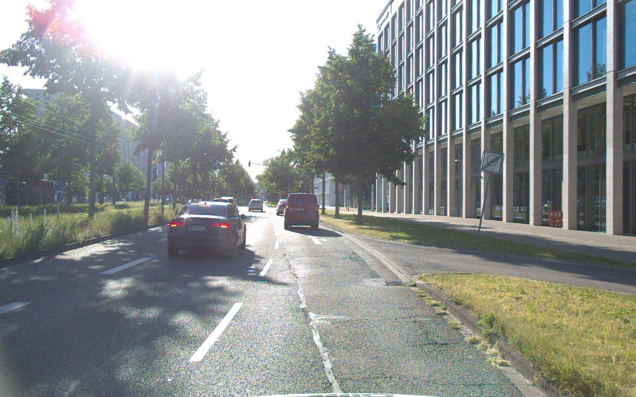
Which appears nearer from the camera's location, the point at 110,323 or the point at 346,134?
the point at 110,323

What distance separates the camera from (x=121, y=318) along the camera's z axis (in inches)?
268

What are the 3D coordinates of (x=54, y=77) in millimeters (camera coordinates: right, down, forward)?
(-9149, -3823, 18175)

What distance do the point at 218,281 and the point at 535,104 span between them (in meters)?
28.2

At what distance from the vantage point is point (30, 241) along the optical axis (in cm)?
1311

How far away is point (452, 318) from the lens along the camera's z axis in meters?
7.24

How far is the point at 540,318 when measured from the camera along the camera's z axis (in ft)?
20.4

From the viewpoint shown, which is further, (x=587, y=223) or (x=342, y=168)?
(x=342, y=168)

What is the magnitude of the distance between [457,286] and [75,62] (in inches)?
680

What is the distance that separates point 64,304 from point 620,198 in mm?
25160

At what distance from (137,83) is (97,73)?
1.42 metres

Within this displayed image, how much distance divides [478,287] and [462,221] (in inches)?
1159

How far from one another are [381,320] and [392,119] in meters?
22.6

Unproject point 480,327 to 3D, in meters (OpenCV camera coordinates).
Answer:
(1.89, 1.52, 6.45)

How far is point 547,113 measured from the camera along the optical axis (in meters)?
32.9

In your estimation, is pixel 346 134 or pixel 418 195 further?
pixel 418 195

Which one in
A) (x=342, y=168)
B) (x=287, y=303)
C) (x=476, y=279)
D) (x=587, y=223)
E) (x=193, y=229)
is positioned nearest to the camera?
(x=287, y=303)

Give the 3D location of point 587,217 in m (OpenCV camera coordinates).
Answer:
(16.49, 1.33, 33.35)

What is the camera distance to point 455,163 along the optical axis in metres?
51.9

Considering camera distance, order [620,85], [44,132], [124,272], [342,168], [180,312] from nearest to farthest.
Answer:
[180,312]
[124,272]
[620,85]
[342,168]
[44,132]

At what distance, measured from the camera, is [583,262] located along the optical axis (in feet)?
46.3

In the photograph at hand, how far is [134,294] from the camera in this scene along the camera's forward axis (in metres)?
8.47

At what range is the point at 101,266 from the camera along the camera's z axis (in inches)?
463
